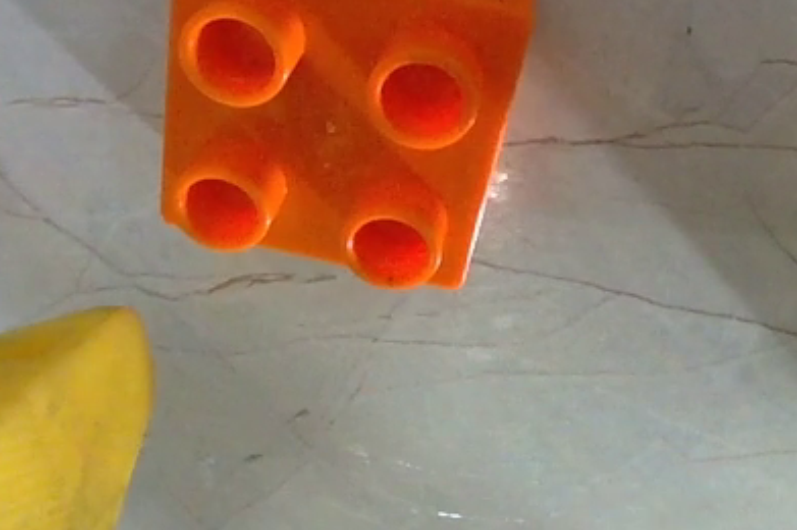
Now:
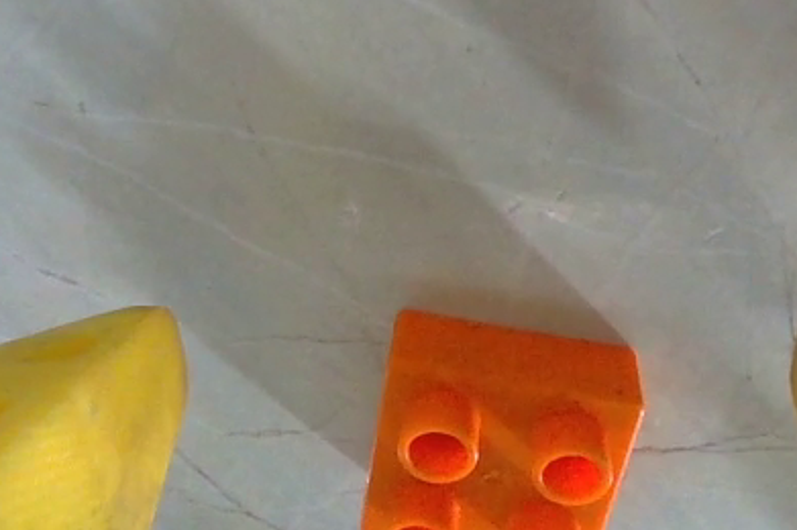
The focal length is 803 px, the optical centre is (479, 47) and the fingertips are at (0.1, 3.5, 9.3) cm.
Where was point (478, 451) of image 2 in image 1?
[294, 67]
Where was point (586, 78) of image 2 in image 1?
out of view
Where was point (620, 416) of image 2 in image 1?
[500, 34]
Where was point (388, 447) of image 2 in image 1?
[175, 60]
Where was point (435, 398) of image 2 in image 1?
out of view
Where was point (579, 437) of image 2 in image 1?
[436, 46]
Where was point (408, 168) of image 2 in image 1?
out of view
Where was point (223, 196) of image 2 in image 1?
out of view
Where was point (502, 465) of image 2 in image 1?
[333, 101]
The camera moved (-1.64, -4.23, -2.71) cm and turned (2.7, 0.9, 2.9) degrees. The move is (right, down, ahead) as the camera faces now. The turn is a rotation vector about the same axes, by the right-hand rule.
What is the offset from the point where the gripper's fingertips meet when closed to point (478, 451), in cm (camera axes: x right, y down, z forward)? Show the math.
In image 1: (294, 67)
Lens distortion: small
With the camera's turn undone = (294, 67) rotated by (-2.7, -0.9, -2.9) degrees = (282, 115)
Disparity in y = 115 − 451 = -336 px
Pixels from centre = 115 − 47 = 68 px
Depth = (focal length × move down − pixels from centre × move ahead) / disparity = (803 × (-4.23) − 68 × (-2.71)) / (-336) = (-3396.69 − (-184.28)) / (-336) = -3212.41 / (-336) = 9.6 cm
Right of the camera = (x − centre x) × depth / focal length = (478 − 479) × 9.6 / 803 = 0.0 cm
Down from the camera = (y − centre y) × depth / focal length = (451 − 47) × 9.6 / 803 = 4.8 cm
From the fingertips = (right, down, depth) − fingertips = (0.0, 4.8, 9.6) − (0.1, 3.5, 9.3) = (-0.1, 1.3, 0.3) cm
Between the fingers? maybe
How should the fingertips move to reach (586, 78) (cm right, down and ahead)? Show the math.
In image 1: out of view, so can't triangulate
Estimated depth ≈ 9.0 cm
Right of the camera = (x − centre x) × depth / focal length = (586 − 479) × 9.0 / 803 = 1.2 cm
Down from the camera = (y − centre y) × depth / focal length = (78 − 47) × 9.0 / 803 = 0.3 cm
From the fingertips = (right, down, depth) − fingertips = (1.2, 0.3, 9.0) − (0.1, 3.5, 9.3) = (1.1, -3.2, -0.3) cm
Between the fingers? no
